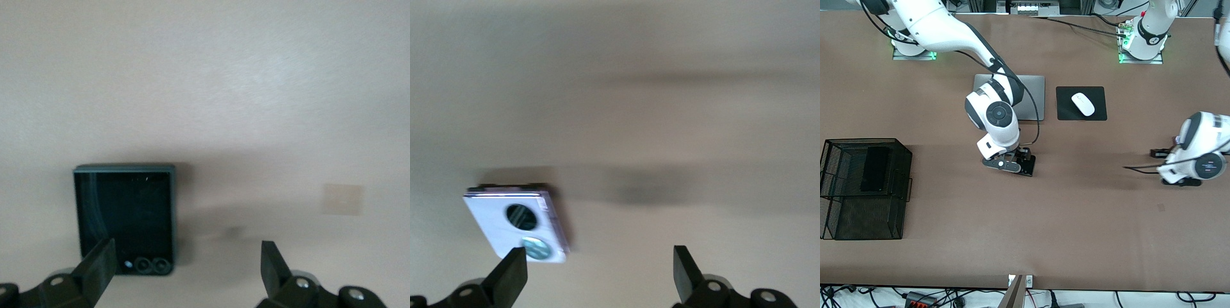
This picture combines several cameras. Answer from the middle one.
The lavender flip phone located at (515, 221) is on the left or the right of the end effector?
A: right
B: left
B
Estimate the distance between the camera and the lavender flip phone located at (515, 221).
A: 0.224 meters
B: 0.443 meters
A
